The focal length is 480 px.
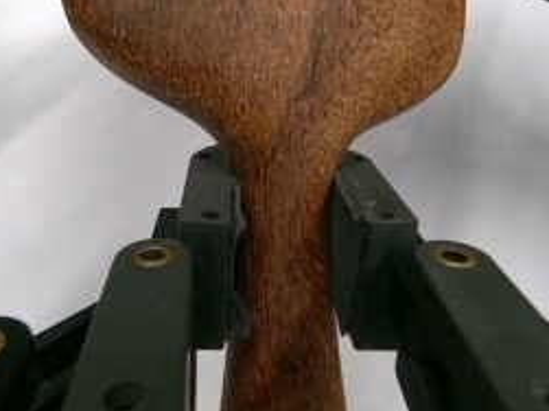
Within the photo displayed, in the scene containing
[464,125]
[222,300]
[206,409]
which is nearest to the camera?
[222,300]

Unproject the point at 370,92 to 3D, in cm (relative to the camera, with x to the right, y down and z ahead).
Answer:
(1.7, -2.0, 8.4)

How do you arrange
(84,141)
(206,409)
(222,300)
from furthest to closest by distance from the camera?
1. (84,141)
2. (206,409)
3. (222,300)

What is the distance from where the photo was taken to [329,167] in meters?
0.083

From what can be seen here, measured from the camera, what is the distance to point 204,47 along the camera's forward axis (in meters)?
0.079

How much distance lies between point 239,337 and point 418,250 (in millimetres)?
32

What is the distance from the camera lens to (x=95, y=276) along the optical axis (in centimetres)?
16.9

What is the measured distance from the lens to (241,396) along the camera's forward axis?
0.251 ft

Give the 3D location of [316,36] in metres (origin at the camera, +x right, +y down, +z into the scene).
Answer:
(0.007, -0.030, 0.082)

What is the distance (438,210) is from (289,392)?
17.1 centimetres

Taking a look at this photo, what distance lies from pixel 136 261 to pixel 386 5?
0.060 m

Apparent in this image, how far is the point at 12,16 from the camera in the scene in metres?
0.234

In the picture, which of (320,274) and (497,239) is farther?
(497,239)

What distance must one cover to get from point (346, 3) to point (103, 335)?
0.215ft

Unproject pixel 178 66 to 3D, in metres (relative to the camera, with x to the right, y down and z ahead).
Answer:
(-0.016, -0.024, 0.079)

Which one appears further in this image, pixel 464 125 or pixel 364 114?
pixel 464 125

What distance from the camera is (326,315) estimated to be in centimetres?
8.0

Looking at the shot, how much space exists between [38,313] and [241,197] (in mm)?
110

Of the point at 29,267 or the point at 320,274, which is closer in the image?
the point at 320,274

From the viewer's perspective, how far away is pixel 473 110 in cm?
27.7

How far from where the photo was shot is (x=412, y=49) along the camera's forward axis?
8.5cm

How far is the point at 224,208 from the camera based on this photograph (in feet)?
0.256

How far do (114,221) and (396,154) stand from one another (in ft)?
0.463
